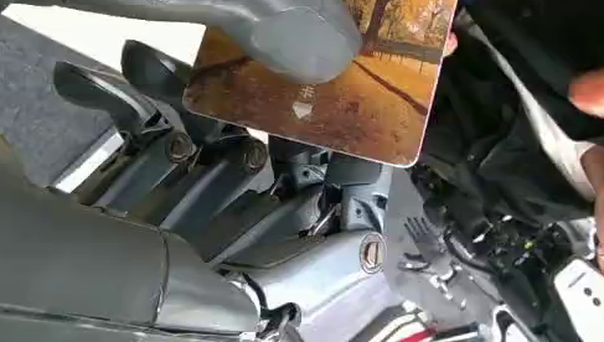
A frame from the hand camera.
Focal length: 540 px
What's the depth to the spot at (137, 124)? Use inches. Tell me briefly.
=> It's roughly 6.4 inches from the lens.
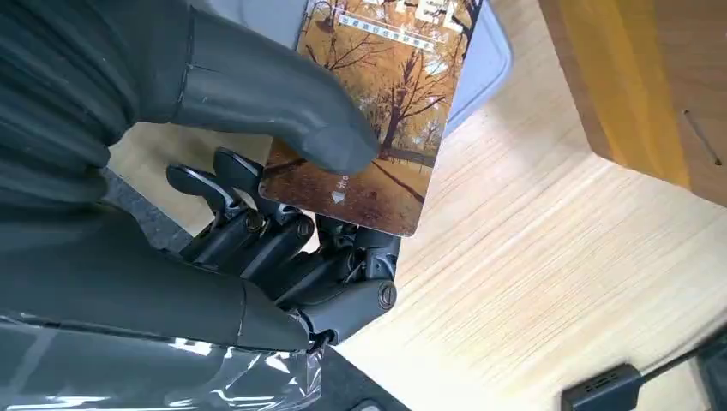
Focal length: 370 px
What's the depth to the spot at (440, 269)? Use inches. Tell me briefly.
=> It's roughly 9.8 inches from the lens.
